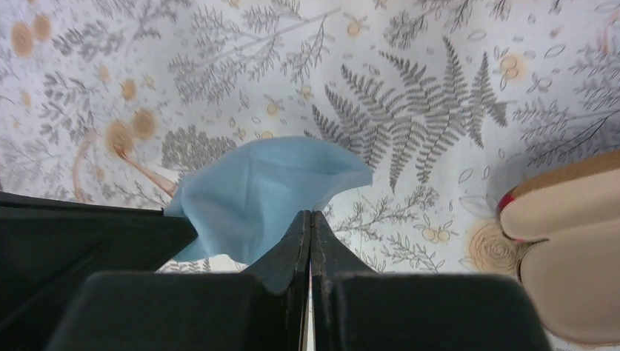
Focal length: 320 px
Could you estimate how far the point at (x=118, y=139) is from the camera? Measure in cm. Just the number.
33.8

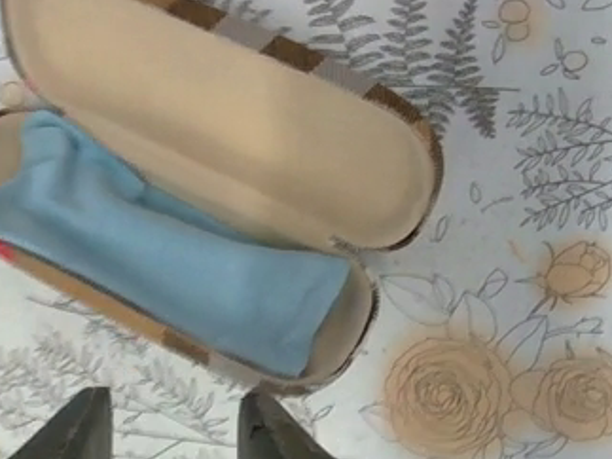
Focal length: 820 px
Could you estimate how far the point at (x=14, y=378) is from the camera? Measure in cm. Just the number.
31.0

